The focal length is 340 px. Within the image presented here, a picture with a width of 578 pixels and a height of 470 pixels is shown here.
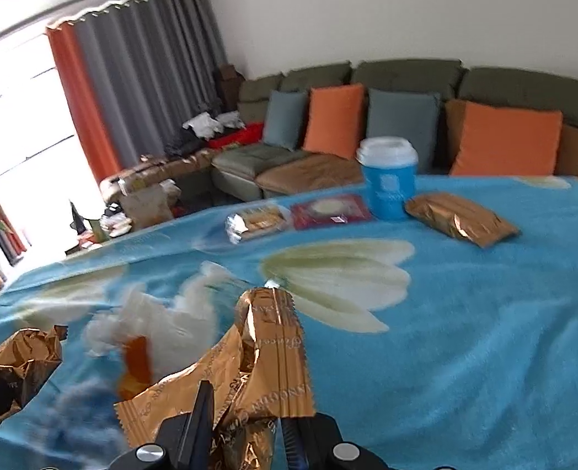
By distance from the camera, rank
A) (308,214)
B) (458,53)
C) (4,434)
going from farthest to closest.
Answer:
(458,53) → (308,214) → (4,434)

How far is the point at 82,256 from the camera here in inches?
16.13

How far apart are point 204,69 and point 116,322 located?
3.88 meters

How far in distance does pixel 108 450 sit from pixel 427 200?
34.4 cm

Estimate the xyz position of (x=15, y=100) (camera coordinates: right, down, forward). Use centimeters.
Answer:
(-281.7, -169.4, 258.2)

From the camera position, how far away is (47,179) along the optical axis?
10.036 ft

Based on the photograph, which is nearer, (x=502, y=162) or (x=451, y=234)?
(x=451, y=234)

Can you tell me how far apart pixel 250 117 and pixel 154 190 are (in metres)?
1.83

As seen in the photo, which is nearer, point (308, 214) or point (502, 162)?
point (308, 214)

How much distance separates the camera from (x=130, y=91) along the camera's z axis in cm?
313.3

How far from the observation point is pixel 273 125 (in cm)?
226.1

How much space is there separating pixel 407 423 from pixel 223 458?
0.323 ft

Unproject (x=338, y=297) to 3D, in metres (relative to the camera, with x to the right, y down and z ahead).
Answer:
(0.036, 0.045, 0.243)

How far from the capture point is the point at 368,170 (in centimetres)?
33.0

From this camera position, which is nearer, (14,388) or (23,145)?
(14,388)

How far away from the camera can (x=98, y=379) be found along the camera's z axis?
7.89 inches

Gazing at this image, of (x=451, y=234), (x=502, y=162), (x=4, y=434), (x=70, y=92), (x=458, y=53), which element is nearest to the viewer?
(x=4, y=434)

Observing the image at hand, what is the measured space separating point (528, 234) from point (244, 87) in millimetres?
3072

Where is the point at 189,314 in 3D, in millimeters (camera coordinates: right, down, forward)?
(-63, 50, 205)

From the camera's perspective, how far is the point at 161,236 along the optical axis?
39.8 cm

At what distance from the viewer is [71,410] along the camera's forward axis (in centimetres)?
17.6

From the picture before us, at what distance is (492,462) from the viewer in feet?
0.36

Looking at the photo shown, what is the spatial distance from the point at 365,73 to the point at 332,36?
0.59 m
